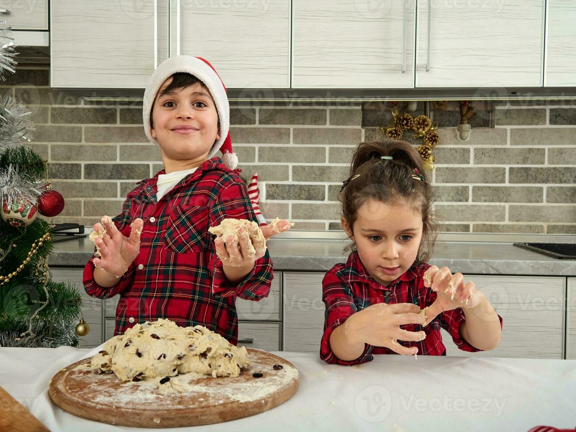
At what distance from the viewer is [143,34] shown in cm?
193

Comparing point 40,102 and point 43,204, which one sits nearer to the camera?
point 43,204

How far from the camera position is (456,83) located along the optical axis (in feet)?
6.20

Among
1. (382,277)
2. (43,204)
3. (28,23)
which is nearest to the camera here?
(382,277)

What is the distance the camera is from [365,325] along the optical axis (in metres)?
0.81

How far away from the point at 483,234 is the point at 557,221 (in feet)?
1.00

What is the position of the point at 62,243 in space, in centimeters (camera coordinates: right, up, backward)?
(-84, -10, -194)

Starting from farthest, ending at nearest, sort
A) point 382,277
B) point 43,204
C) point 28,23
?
point 28,23 → point 43,204 → point 382,277

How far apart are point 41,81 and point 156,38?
0.68 meters

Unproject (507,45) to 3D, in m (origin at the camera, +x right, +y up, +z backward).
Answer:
(0.79, 0.61, -1.87)

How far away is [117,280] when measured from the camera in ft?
3.47

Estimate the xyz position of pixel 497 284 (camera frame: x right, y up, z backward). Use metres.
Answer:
(0.67, -0.22, -1.67)

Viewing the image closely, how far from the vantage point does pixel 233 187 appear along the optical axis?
1.08 metres

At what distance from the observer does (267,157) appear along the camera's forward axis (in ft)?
7.37

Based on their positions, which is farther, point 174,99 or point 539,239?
point 539,239

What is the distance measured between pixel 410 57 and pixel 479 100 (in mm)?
447

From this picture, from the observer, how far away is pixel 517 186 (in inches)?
85.6

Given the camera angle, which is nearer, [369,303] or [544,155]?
[369,303]

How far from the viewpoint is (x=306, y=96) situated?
2.10 m

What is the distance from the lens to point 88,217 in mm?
2278

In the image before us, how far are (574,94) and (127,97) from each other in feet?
5.78

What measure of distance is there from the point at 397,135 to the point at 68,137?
142cm

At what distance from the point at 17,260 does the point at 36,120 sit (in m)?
1.10
